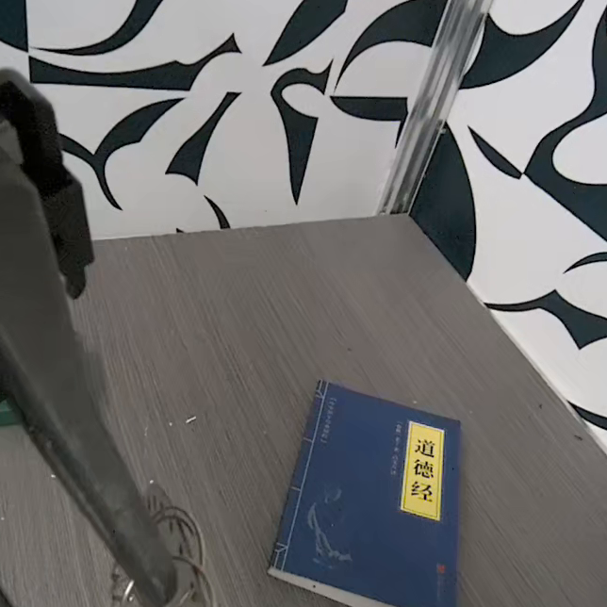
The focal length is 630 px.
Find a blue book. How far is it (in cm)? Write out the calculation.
Location: (374, 506)
Opposite edges: (291, 484), (459, 531)
Apparent span = √((459 − 291)² + (531 − 484)²) = 174 px
Actual span ≈ 13.1 cm
Distance from the camera = focal length × actual span ÷ apparent span = 630 × 13.1 ÷ 174 = 47.4 cm
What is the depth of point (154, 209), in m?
0.77
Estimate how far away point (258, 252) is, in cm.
71.3
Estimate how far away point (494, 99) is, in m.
0.71
